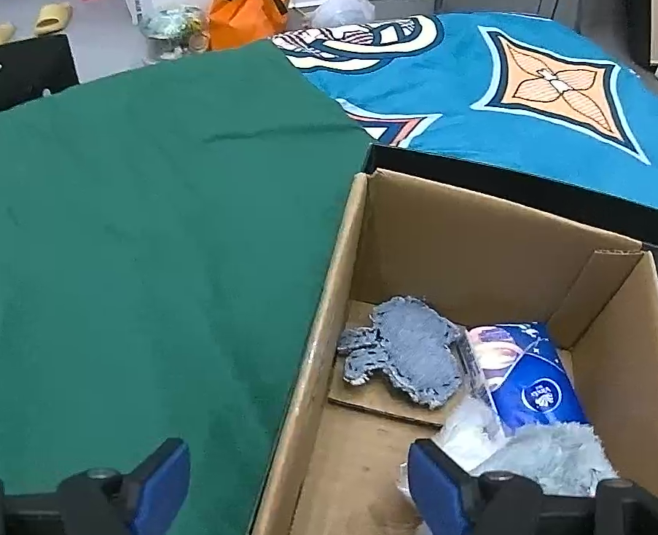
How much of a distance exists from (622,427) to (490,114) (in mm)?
328

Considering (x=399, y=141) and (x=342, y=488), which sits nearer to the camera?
(x=342, y=488)

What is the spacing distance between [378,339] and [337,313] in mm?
55

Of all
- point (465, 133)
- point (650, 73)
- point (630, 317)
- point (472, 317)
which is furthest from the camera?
point (650, 73)

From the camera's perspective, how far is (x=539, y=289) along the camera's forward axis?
26.8cm

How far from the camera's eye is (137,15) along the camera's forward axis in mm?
1401

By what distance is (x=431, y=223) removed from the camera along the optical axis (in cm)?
25.5

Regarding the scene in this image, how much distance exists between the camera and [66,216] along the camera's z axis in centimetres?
36.6

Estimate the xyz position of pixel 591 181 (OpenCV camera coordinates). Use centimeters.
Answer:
(22.1, -7.6, 41.6)

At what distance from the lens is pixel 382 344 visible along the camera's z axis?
267mm

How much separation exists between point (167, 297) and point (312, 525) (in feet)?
0.550

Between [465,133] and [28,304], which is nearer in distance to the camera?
[28,304]

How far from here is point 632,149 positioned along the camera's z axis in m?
0.451

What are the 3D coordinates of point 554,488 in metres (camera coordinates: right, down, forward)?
(0.075, 0.070, 0.156)

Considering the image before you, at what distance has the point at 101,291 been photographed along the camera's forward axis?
1.065ft

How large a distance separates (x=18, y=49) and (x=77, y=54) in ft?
1.354

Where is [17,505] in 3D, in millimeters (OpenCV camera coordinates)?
(-55, 41, 78)

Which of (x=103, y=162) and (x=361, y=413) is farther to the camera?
(x=103, y=162)

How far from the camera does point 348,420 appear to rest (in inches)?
10.17

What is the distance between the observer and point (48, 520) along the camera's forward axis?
7.8 cm

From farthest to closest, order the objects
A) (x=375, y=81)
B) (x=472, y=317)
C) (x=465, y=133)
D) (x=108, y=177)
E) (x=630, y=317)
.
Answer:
(x=375, y=81)
(x=465, y=133)
(x=108, y=177)
(x=472, y=317)
(x=630, y=317)

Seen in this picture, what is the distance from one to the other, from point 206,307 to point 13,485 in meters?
0.154

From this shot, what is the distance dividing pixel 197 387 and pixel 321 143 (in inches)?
8.86
